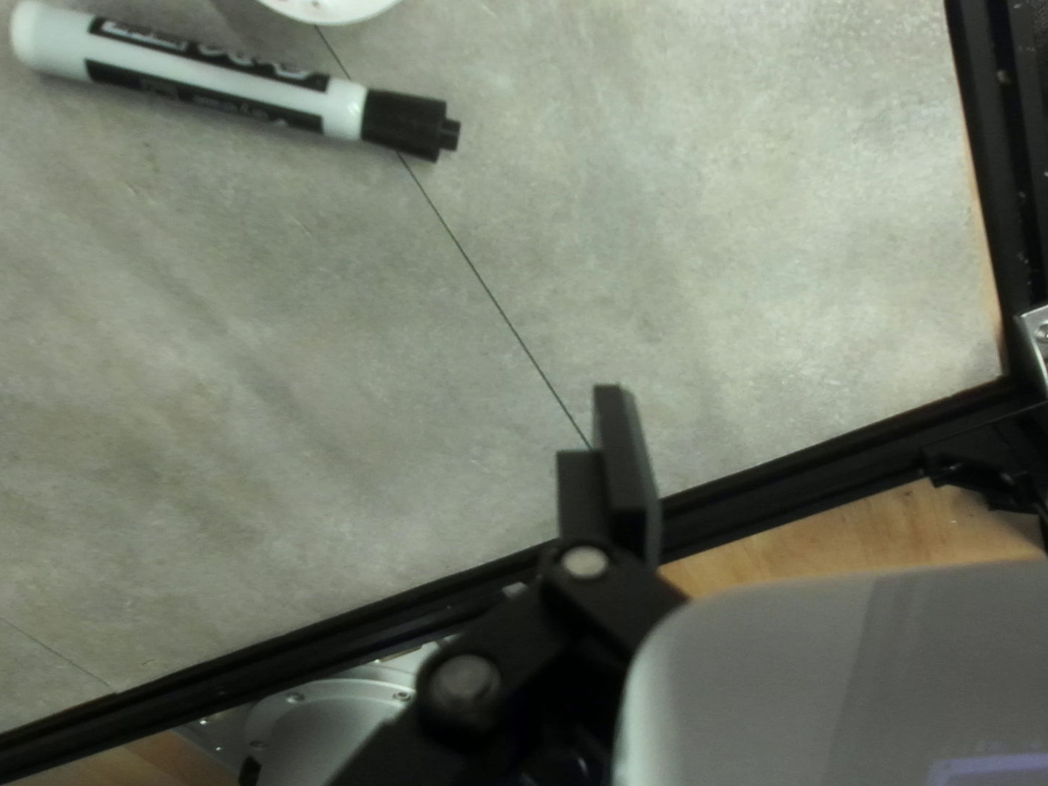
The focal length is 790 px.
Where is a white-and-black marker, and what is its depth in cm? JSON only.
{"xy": [73, 44], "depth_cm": 19.9}
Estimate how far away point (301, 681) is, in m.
0.405
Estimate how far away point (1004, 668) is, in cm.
7.1
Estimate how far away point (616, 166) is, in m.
0.245
